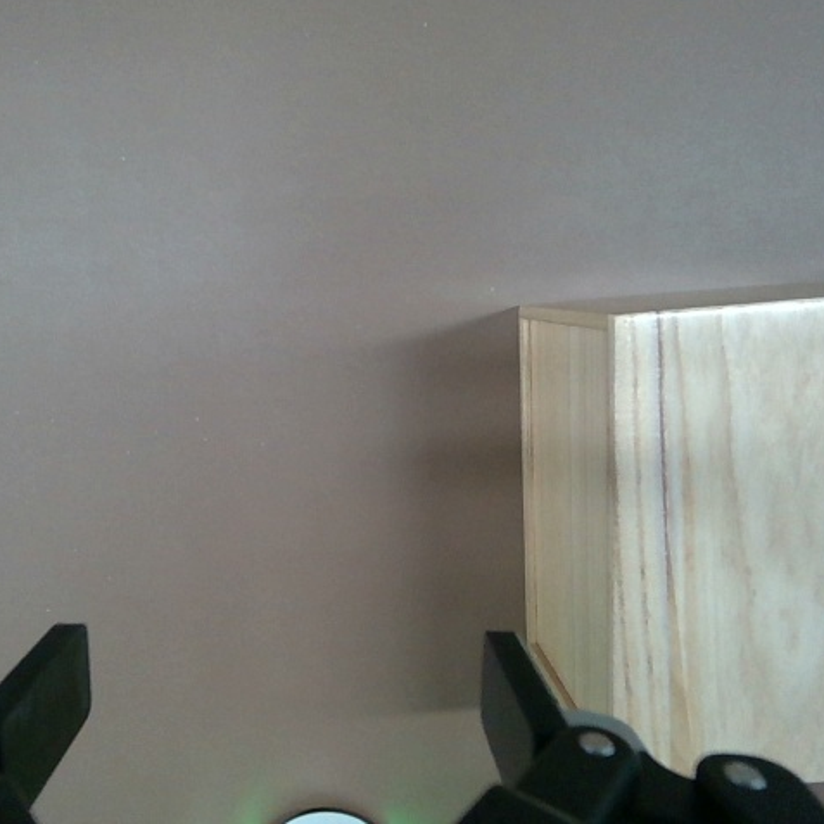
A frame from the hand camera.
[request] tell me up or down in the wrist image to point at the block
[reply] Up.
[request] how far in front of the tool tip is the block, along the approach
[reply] 263 millimetres.
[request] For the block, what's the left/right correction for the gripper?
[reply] 246 millimetres right.
